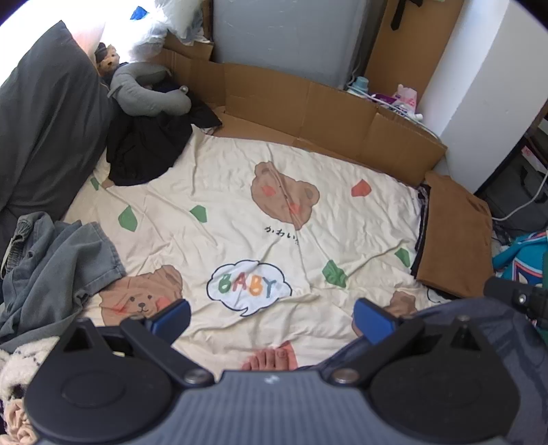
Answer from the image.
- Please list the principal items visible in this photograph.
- Printed sheet, assorted garments, neck pillow, wooden headboard, black gripper
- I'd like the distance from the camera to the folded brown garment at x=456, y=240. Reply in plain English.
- Estimated at 52.5cm.
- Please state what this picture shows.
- The picture shows a bed with a bear-patterned cream sheet and scattered clothing, viewed from above a black gripper.
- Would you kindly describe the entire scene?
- A bed with a wooden headboard is covered by a cream sheet printed with brown bears and green and red hearts. Grey, black and brown cloth items lie around its edges, along with a curved grey pillow near the headboard. The black jaws of a gripper extend into the foreground.
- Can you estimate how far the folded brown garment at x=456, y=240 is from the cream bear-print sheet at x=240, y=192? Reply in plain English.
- Roughly 59.0cm in a straight line.
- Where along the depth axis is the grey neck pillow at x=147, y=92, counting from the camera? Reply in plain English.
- It's 56.7cm away.
